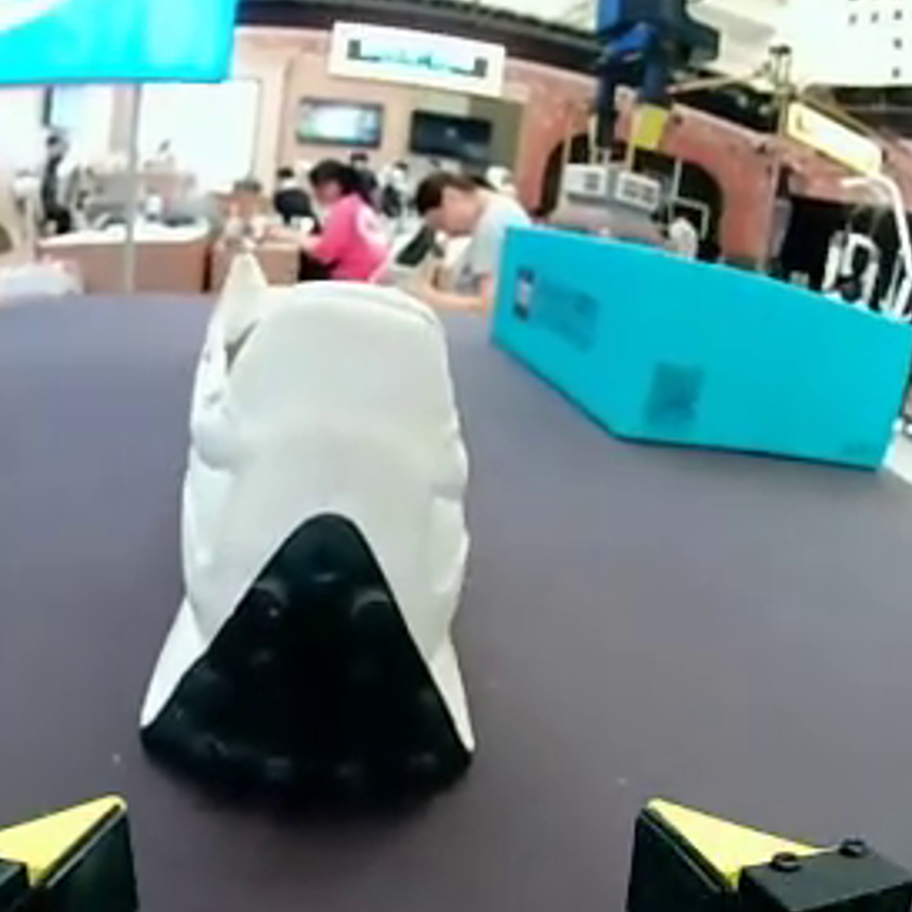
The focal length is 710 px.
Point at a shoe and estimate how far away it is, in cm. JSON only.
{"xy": [309, 673], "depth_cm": 15.0}
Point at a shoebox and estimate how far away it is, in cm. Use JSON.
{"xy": [679, 352], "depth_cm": 46.0}
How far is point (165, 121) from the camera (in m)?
4.744
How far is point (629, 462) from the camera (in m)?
0.447
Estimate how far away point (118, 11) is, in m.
1.103
